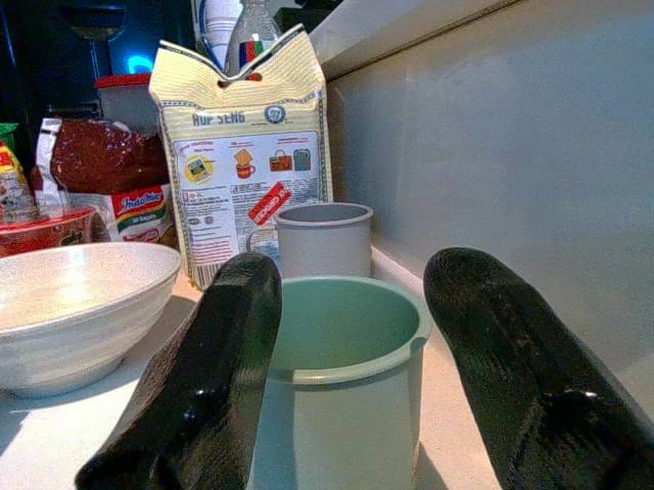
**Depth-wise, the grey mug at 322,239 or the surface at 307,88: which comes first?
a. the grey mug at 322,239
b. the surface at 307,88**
a

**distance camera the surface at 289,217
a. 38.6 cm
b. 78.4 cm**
a

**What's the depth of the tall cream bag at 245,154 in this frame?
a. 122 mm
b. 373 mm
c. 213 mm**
b

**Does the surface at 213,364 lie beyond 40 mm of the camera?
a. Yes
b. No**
a

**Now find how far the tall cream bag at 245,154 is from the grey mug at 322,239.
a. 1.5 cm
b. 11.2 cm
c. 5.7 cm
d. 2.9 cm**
b

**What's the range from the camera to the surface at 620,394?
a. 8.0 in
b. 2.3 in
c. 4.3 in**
b

